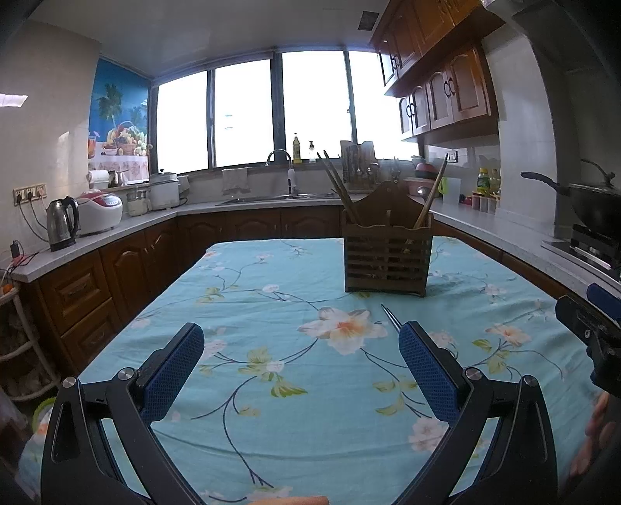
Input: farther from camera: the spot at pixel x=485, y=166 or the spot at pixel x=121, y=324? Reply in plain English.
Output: The more distant is the spot at pixel x=485, y=166.
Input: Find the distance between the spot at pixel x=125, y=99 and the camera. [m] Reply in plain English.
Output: The spot at pixel x=125, y=99 sits about 1.383 metres away.
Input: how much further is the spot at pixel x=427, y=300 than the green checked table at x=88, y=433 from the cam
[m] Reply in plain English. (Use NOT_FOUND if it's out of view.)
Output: NOT_FOUND
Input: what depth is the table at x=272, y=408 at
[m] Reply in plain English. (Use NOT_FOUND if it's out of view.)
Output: The depth is 0.185 metres.
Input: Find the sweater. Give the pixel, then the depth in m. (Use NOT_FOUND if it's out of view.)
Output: NOT_FOUND
